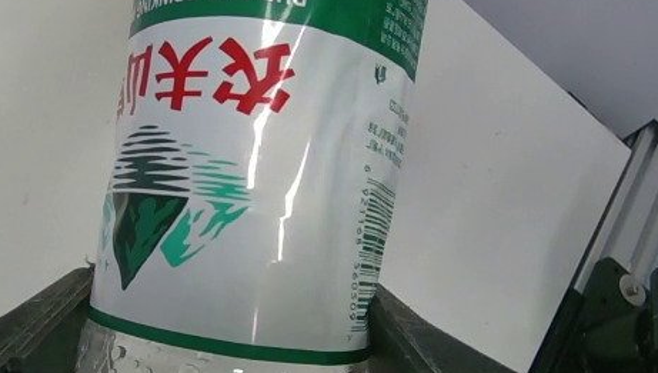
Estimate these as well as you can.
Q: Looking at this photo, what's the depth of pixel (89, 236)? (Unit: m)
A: roughly 0.407 meters
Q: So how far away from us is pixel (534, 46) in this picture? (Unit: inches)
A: roughly 29.1 inches
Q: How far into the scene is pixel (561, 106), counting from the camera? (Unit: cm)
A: roughly 69.1 centimeters
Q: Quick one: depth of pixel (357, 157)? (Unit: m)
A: roughly 0.112 meters
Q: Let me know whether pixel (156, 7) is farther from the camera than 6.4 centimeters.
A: yes
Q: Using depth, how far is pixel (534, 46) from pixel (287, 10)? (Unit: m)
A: roughly 0.688 meters
